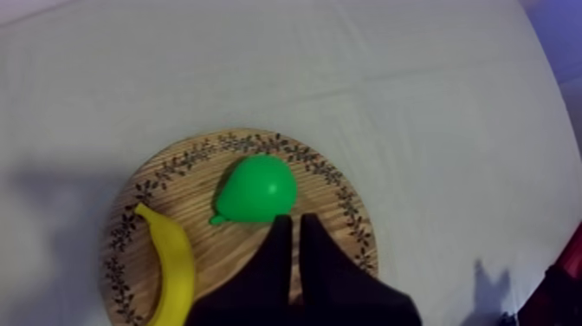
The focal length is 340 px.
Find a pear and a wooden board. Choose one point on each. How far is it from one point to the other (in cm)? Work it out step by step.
Pear: at (257, 197), depth ≈ 33.7 cm
Wooden board: at (172, 184), depth ≈ 35.3 cm
Offset in the image plane ≈ 9.7 cm
Depth offset = 35.3 - 33.7 = 1.6 cm
Straight-line distance = √(offset in the image plane² + depth offset²) = √(9.7² + 1.6²) = 9.8 cm
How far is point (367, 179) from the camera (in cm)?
45.2
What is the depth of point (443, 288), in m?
0.449
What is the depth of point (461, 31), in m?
0.631
